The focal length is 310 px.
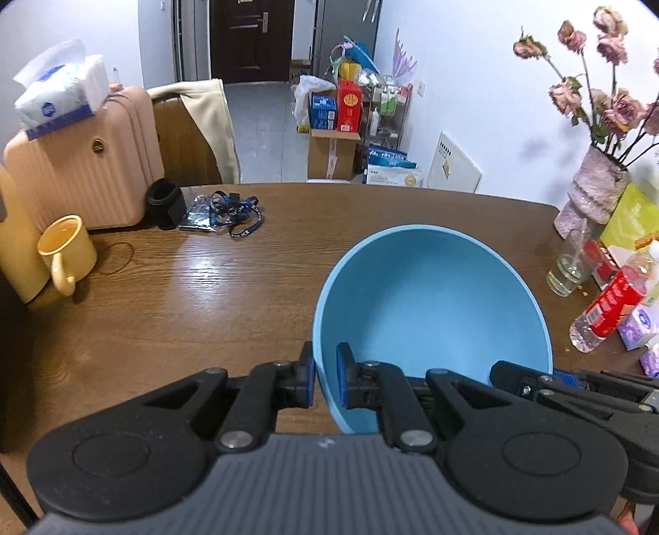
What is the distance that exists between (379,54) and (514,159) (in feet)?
6.71

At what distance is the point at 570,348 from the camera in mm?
385

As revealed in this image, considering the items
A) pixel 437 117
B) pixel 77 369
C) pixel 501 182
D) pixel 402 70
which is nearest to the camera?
pixel 77 369

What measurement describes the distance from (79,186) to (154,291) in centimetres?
24.3

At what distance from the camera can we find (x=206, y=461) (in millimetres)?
50

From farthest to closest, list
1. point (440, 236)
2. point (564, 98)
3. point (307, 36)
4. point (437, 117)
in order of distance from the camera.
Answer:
point (307, 36) > point (437, 117) > point (564, 98) > point (440, 236)

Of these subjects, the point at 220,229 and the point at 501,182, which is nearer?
the point at 220,229

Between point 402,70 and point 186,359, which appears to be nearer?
point 186,359

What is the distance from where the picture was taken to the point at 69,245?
0.35 metres

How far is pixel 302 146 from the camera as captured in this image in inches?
98.71

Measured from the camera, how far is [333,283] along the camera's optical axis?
158 mm

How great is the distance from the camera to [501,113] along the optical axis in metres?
0.92

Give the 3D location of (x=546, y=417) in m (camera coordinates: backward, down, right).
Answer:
(-0.057, 0.037, 0.055)

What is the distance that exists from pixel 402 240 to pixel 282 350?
0.759ft

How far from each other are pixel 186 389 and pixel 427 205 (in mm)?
600

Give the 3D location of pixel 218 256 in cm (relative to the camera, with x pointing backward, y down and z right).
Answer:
(-45.6, -2.7, -17.2)

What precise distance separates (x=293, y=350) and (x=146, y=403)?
301 mm

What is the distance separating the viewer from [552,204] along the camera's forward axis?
2.420 feet

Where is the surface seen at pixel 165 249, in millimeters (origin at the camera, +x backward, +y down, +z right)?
(-457, -40, -270)

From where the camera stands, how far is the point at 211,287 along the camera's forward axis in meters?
0.41

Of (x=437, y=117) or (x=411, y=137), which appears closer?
(x=437, y=117)

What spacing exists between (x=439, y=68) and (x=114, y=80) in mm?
2527

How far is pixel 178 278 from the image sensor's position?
1.374 feet
